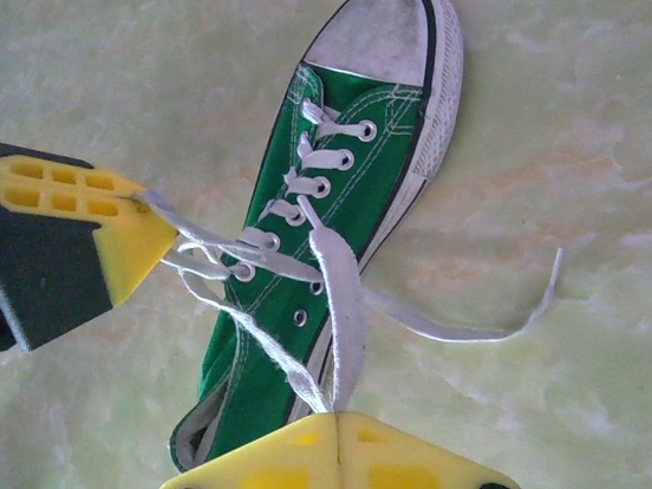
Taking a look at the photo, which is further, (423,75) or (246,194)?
(246,194)

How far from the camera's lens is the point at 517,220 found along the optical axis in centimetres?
21.5

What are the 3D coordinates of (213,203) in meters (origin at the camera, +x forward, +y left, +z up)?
(0.301, 0.073, 0.026)

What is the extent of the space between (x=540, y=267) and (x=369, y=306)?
0.282 feet

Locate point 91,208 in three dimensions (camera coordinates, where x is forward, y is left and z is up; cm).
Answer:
(16.5, 8.4, 1.3)

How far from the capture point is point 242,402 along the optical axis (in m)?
0.211

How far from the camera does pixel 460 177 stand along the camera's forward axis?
229 mm

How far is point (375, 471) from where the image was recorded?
70 millimetres

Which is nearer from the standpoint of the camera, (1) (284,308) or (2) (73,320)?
(2) (73,320)

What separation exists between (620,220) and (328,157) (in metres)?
0.129

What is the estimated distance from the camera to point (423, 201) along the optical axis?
0.236 meters

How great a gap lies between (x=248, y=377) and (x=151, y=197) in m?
0.092

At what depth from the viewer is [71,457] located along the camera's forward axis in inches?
13.35

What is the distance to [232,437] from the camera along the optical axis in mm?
209

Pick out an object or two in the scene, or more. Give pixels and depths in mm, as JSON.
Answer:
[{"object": "shoe", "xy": [351, 184], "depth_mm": 215}]

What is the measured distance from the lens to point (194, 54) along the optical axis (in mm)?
322

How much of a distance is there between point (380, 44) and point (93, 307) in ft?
0.539

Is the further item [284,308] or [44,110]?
[44,110]
